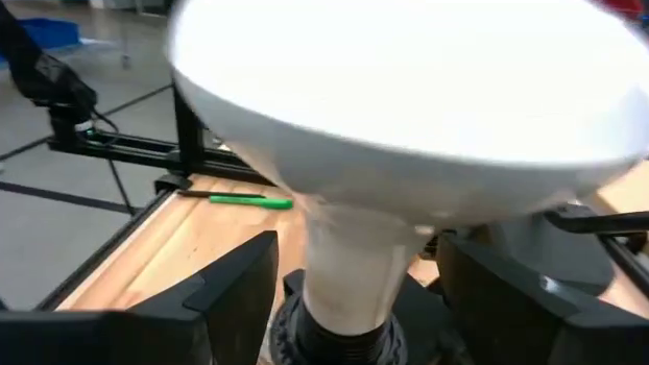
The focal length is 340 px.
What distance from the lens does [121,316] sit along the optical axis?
0.036 meters

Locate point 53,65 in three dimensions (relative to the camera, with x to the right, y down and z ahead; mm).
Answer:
(-439, -190, 546)

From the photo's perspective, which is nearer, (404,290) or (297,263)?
(404,290)

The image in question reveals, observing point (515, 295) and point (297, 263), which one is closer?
point (515, 295)

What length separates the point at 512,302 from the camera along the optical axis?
0.226 ft

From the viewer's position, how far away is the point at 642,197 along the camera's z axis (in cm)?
69.2

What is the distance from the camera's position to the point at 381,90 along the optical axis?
0.073 m

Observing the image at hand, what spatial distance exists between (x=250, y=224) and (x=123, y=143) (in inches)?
13.50

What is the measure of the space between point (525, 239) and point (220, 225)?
407 mm

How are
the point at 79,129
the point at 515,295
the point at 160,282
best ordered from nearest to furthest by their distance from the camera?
the point at 515,295 → the point at 160,282 → the point at 79,129

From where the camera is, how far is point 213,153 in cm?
63.5

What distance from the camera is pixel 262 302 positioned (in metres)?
0.086

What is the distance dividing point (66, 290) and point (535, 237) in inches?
17.77

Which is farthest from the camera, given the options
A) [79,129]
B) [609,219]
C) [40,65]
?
[79,129]

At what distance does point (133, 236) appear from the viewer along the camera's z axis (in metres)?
0.455

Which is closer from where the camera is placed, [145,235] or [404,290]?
[404,290]

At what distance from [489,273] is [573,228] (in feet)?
0.472

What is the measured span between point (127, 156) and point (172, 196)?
15.6cm

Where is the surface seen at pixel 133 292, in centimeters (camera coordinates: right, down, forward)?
(-21.5, 12.3, 37.7)

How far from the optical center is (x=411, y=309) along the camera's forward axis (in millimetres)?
173

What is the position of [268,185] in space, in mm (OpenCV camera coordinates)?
(-98, 5, 595)

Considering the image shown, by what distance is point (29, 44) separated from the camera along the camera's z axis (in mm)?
510

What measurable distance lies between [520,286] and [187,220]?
1.613 feet
